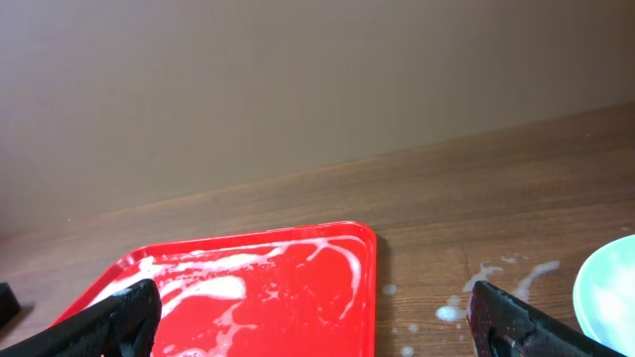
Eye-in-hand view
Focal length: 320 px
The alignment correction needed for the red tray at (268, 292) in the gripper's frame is 5.4 cm left and 20.1 cm down.
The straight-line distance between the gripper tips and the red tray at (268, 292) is 29.5 cm.
